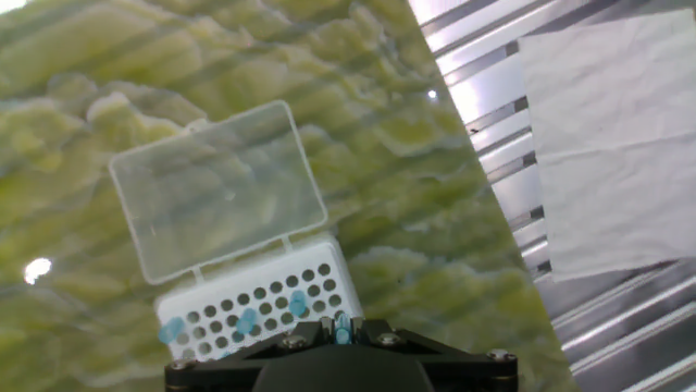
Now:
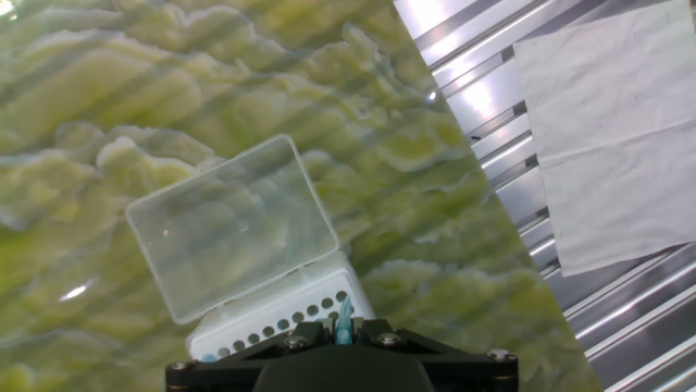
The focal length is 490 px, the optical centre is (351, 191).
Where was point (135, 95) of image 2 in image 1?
[134, 51]
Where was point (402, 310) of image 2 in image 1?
[385, 300]
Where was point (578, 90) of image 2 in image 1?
[580, 92]
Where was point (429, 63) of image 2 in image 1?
[433, 50]
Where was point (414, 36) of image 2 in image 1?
[421, 21]
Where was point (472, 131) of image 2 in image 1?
[471, 122]
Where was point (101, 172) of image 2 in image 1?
[90, 126]
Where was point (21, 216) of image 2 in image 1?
[3, 163]
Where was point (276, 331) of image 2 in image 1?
[252, 300]
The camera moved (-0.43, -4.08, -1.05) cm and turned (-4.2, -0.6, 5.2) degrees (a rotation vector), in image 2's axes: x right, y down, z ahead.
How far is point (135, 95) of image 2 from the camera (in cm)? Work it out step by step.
In image 1: (134, 51)
Lens distortion: small
With the camera's turn undone = (134, 51) rotated by (4.2, 0.6, -5.2) degrees = (122, 33)
Disparity in y = 33 - 95 = -62 px
Pixels from centre = 33 - 191 = -158 px
Depth = (focal length * move down - pixels from centre * move ahead) / disparity = (490 * (-4.08) - (-158) * (-1.05)) / (-62) = (-1999.2 - 165.9) / (-62) = -2165.1 / (-62) = 34.9 cm
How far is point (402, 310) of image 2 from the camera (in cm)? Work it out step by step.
In image 1: (385, 300)
Lens distortion: small
With the camera's turn undone = (385, 300) rotated by (4.2, 0.6, -5.2) degrees = (398, 259)
Disparity in y = 259 - 310 = -51 px
Pixels from centre = 259 - 191 = 68 px
Depth = (focal length * move down - pixels from centre * move ahead) / disparity = (490 * (-4.08) - 68 * (-1.05)) / (-51) = (-1999.2 - (-71.4)) / (-51) = -1927.8 / (-51) = 37.8 cm
